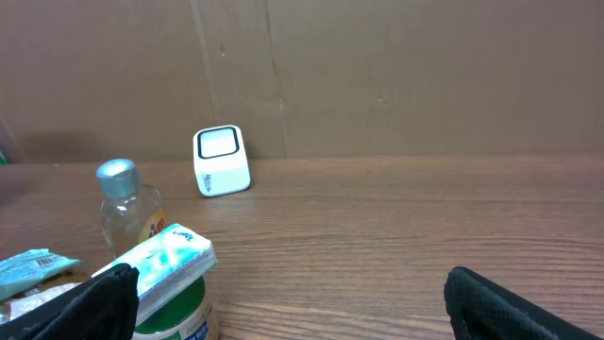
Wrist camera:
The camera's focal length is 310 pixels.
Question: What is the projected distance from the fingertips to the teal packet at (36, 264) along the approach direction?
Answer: 199 millimetres from the fingertips.

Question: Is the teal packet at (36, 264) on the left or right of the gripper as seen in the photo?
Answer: The answer is left.

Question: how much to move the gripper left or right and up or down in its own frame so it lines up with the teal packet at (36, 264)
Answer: It's 306 millimetres to the left and 176 millimetres down in the gripper's frame.

